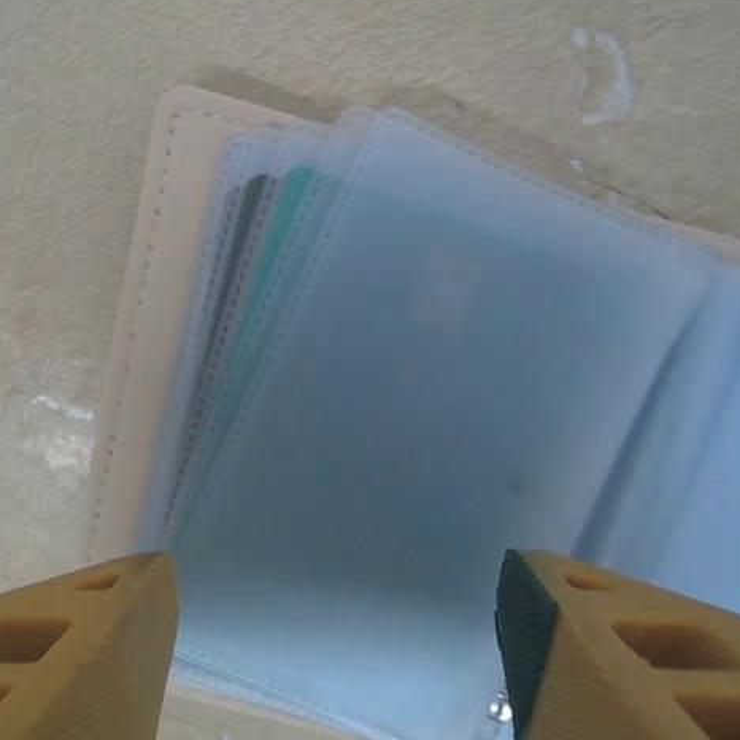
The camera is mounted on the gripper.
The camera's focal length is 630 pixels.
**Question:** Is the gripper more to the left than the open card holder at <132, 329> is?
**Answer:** nope

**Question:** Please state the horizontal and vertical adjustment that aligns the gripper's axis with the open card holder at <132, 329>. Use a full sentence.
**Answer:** The in-plane displacement from the gripper axis to the open card holder at <132, 329> amounts to 3.7 centimeters to the left and 2.7 centimeters up.

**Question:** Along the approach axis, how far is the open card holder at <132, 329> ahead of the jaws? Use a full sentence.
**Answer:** In the pointing direction, the distance still to close between the jaws and the open card holder at <132, 329> is 3.1 centimeters.

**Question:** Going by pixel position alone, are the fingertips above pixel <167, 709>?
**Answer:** Yep.

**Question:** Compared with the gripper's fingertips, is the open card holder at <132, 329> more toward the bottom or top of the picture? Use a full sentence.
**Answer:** The open card holder at <132, 329> is nearer the top of the picture than the gripper's fingertips.

